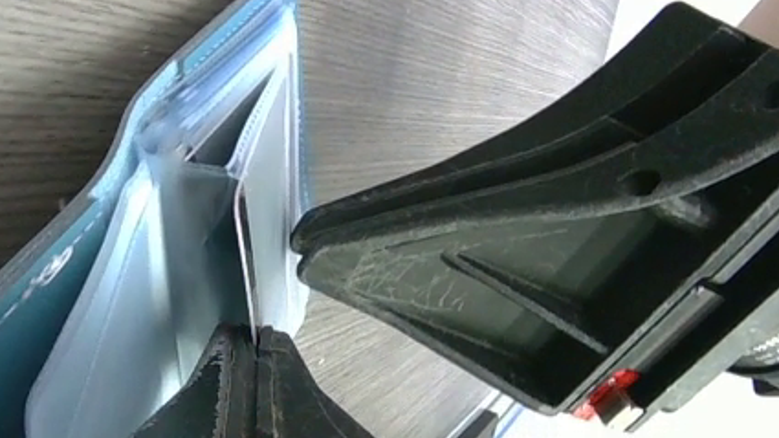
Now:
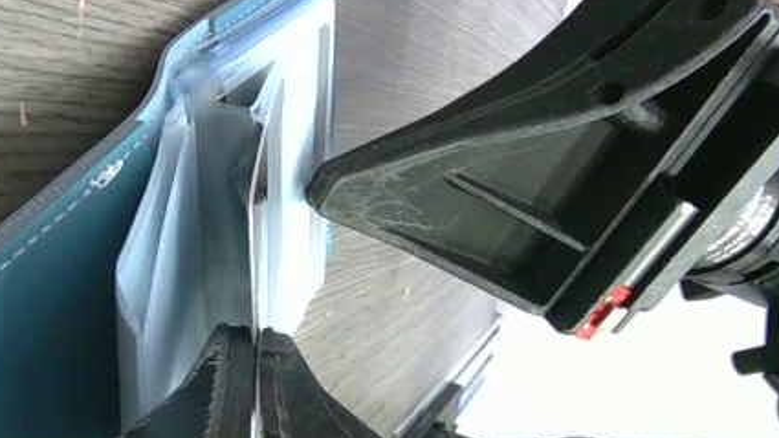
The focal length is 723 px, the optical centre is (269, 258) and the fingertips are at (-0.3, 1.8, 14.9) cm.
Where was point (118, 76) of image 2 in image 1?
[21, 149]
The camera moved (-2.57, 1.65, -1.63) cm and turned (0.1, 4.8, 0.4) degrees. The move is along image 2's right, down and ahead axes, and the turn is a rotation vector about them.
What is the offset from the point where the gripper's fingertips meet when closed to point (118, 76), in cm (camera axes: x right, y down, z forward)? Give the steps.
In image 1: (21, 149)
Lens distortion: small
Corrected for the turn = (21, 149) rotated by (-0.1, -4.8, -0.4) degrees = (-50, 149)
Parallax in x = -50 - 118 = -168 px
Pixels from centre = -50 - 269 = -319 px
Depth = (focal length · move right - pixels from centre · move ahead) / parallax = (723 · (-2.57) - (-319) · (-1.63)) / (-168) = (-1858.11 - 519.97) / (-168) = -2378.08 / (-168) = 14.2 cm
Right of the camera = (x - centre x) · depth / focal length = (118 - 269) · 14.2 / 723 = -3.0 cm
Down from the camera = (y - centre y) · depth / focal length = (76 - 258) · 14.2 / 723 = -3.6 cm
Offset = (right, down, depth) - fingertips = (-3.0, -3.6, 14.2) - (-0.3, 1.8, 14.9) = (-2.7, -5.4, -0.7) cm
If I closed now, would that point be between the fingertips? no
